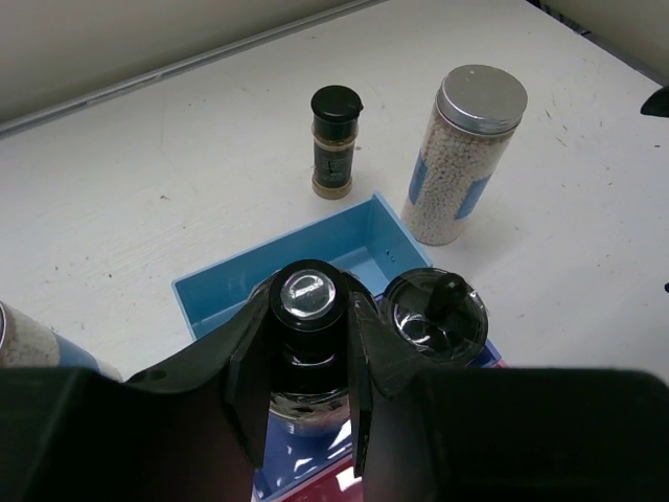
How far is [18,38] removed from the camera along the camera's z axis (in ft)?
1.412

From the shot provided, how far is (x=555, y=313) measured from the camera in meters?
0.353

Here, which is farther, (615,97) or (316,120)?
(615,97)

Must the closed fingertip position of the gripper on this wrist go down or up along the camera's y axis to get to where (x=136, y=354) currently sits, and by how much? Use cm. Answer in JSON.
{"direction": "down", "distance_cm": 6.3}

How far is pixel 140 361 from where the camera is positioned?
324mm

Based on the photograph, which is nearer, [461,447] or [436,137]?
[461,447]

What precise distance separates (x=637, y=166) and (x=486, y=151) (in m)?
0.281

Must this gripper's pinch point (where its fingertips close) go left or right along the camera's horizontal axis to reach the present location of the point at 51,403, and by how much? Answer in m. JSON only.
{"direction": "left", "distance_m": 0.018}

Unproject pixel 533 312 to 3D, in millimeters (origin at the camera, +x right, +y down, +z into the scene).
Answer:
(179, 50, 353)

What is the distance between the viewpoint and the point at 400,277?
0.238 metres

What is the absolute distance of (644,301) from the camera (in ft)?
1.183

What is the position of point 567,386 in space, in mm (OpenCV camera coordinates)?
(19, 11, 33)

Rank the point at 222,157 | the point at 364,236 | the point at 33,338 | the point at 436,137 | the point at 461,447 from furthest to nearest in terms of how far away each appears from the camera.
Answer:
the point at 222,157
the point at 364,236
the point at 436,137
the point at 33,338
the point at 461,447

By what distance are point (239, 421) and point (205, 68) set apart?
512 millimetres

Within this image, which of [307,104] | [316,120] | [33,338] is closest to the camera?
[33,338]

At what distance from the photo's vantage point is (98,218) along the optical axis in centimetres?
39.1

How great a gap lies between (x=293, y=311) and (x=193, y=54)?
21.10 inches

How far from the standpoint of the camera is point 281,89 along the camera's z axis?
0.488m

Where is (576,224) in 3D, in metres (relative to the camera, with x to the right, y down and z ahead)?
(0.246, -0.030, 0.401)

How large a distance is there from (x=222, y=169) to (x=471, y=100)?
0.257 meters

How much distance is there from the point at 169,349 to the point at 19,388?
0.319 m

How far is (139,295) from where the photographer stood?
1.155 ft

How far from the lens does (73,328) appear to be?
1.100 ft

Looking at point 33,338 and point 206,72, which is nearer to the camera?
point 33,338

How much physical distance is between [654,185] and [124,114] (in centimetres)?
58.2

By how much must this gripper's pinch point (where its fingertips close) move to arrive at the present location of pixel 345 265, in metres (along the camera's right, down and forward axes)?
(0.022, -0.008, 0.216)

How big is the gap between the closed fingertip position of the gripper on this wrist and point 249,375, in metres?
0.056
